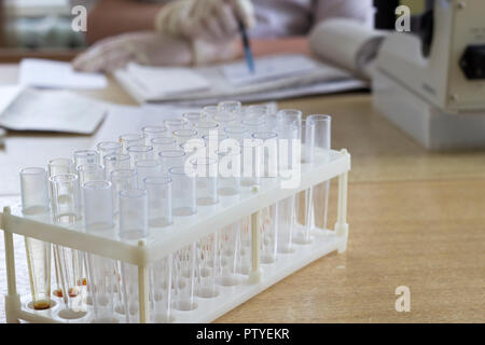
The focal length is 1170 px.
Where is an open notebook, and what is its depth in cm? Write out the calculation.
Pixel: (269, 74)
Endpoints: (129, 92), (375, 53)
Size in the image = √((375 - 129)² + (92 - 53)²) = 249 px
Actual size ≈ 31.8 cm
Distance = focal length · actual size / size in the image = 1170 · 31.8 / 249 = 149.4 cm
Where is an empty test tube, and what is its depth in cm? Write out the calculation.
Pixel: (320, 159)
Endpoints: (318, 228), (322, 114)
Size in the image = √((322 - 318)² + (228 - 114)²) = 114 px
Actual size ≈ 9.6 cm
Distance = focal length · actual size / size in the image = 1170 · 9.6 / 114 = 98.5 cm
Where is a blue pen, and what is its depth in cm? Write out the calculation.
Pixel: (247, 47)
Endpoints: (239, 19), (252, 72)
Size in the image = √((252 - 239)² + (72 - 19)²) = 55 px
Actual size ≈ 7.2 cm
Distance = focal length · actual size / size in the image = 1170 · 7.2 / 55 = 153.2 cm
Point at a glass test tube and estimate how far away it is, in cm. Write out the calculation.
Pixel: (307, 193)
Endpoints: (302, 243), (308, 121)
Size in the image = √((308 - 302)² + (243 - 121)²) = 122 px
Actual size ≈ 10.2 cm
Distance = focal length · actual size / size in the image = 1170 · 10.2 / 122 = 97.8 cm
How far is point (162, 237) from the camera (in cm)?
83.2
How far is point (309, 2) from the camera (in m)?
2.025
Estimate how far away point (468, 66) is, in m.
1.168
